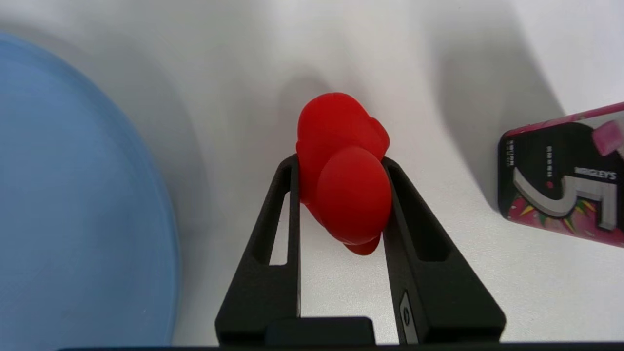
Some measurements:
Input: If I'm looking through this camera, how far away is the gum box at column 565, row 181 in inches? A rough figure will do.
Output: 4 inches
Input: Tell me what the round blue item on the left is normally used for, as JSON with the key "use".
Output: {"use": "holding or serving food"}
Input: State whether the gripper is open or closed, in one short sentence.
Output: The gripper is partly closed, with its fingers around a red object.
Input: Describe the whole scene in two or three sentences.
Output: A black two-fingered gripper is holding a glossy red object above a white surface. A round blue dish is partly visible on the left, and a black and pink gum package is at the right edge.
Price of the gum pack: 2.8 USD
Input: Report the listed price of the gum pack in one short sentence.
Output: The gum pack is listed at 2.8 USD.
